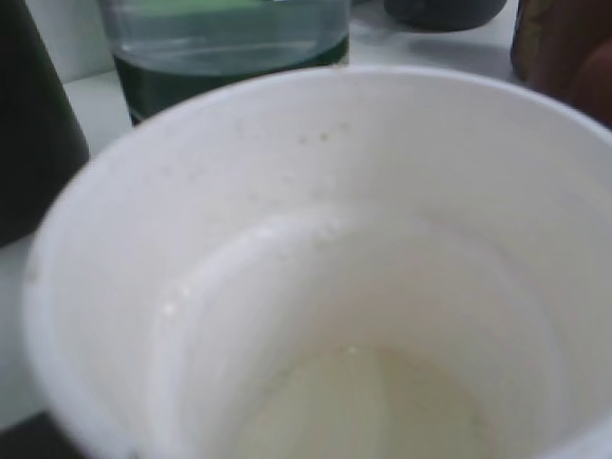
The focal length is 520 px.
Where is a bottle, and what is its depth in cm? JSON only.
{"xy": [205, 20], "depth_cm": 10.6}
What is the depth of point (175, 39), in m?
0.108
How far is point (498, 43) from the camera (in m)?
0.332
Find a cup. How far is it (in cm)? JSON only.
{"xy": [605, 61], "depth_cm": 14.1}
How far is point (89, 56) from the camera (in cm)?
30.5
